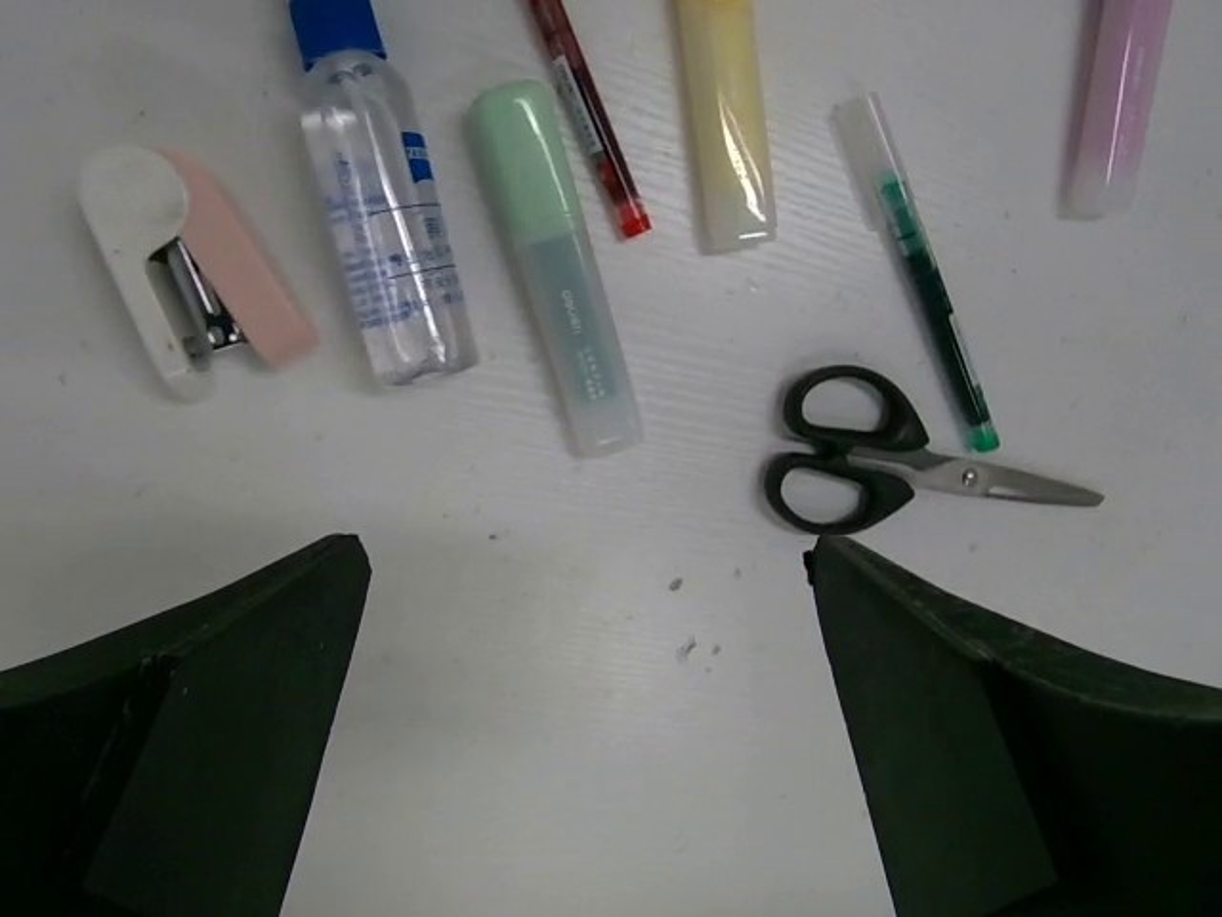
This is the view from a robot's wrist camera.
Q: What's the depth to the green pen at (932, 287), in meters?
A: 0.271 m
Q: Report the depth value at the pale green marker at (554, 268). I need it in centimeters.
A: 23.5 cm
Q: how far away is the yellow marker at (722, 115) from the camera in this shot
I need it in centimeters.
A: 23.9 cm
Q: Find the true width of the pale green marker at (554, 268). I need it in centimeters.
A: 2.8 cm
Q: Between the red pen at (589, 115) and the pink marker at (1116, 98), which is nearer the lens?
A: The red pen
